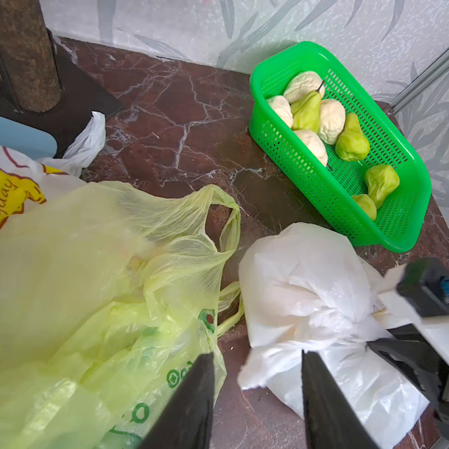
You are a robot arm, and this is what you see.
Question: Between the yellow-green bag at 94,329 and the green basket at 328,186, what's closest to the camera? Answer in a sentence.
Answer: Of the yellow-green bag at 94,329 and the green basket at 328,186, the shallower in depth is the yellow-green bag.

Question: How far is it from the green basket at 328,186 over to the pear at 353,144? Answer in a sentence.
Answer: The distance from the green basket at 328,186 to the pear at 353,144 is 17.8 centimeters.

Question: Work out how long the green basket at 328,186 is. Answer in a sentence.
Answer: Judging from the image, the green basket at 328,186 is about 37.6 centimeters long.

